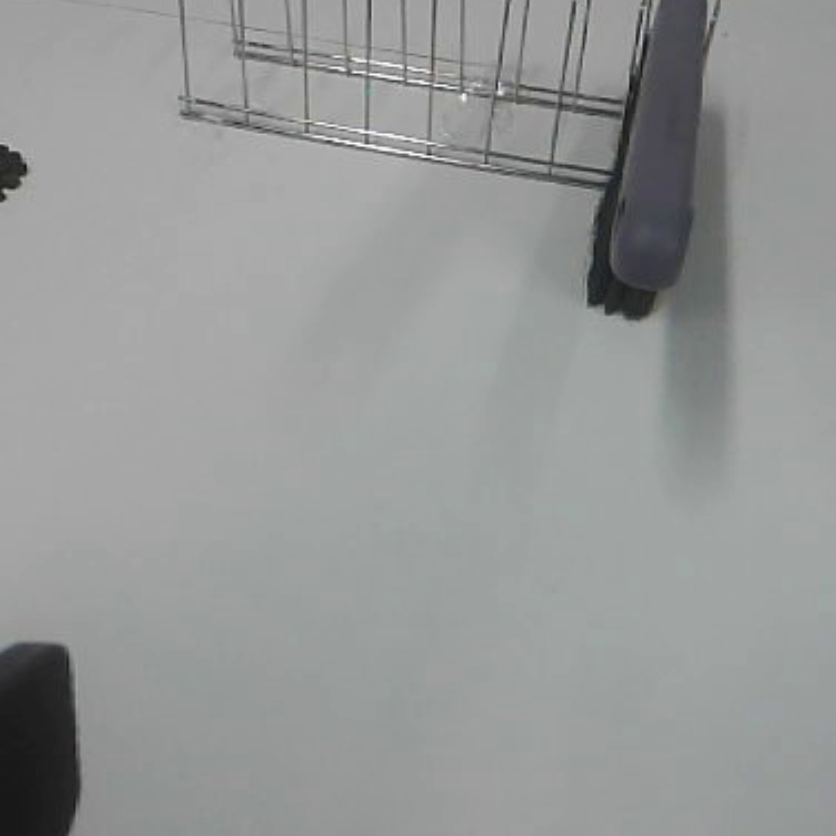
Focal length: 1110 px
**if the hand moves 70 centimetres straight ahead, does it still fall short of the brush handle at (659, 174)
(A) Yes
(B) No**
(B)

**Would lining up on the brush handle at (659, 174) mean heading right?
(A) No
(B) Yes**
(B)

